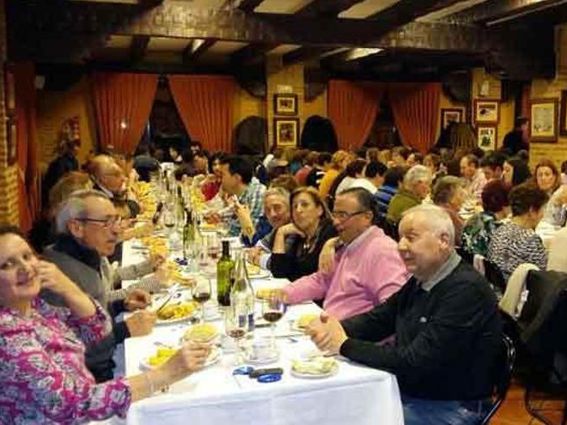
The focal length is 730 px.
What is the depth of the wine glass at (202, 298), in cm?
305.5
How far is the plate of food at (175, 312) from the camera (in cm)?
303.7
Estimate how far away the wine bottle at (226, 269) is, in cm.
334.2
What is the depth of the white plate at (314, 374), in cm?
227.9
